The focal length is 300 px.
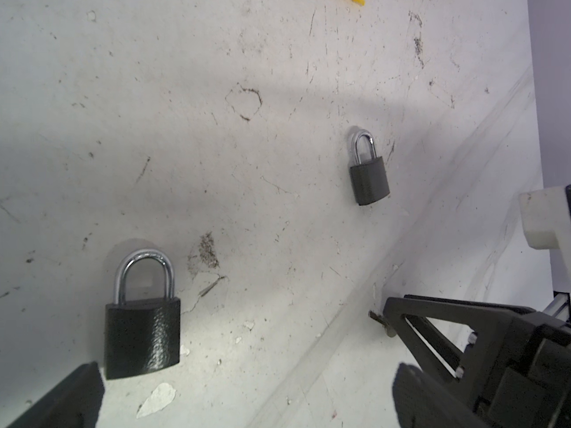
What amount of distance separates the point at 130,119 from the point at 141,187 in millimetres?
30

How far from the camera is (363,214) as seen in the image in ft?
0.790

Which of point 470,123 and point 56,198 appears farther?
point 470,123

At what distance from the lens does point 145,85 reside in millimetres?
139

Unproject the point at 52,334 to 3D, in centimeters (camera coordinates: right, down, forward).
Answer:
(-9.6, 4.6, 11.2)

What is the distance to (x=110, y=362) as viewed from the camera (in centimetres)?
11.6

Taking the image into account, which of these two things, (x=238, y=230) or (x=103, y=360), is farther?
(x=238, y=230)

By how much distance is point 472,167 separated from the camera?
36.5 cm

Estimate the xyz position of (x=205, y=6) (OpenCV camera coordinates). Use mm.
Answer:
(-45, -108, 161)

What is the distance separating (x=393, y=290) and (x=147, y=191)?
0.688ft

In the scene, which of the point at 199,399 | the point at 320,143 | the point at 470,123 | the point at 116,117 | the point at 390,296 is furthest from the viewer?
the point at 470,123

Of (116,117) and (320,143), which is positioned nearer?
(116,117)

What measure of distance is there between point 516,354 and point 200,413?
17.0cm

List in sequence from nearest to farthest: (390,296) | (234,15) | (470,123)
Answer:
(234,15) < (390,296) < (470,123)

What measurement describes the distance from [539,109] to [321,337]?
57.9 cm

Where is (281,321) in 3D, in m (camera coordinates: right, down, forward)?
(-0.004, 0.062, 0.186)

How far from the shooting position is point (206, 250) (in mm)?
156

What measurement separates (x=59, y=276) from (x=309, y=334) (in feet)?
0.482

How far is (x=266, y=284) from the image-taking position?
7.05 inches

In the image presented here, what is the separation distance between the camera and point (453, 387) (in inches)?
7.53

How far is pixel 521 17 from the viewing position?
0.497m

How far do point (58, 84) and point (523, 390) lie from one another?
25.5 cm

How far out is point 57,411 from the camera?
2.68 inches
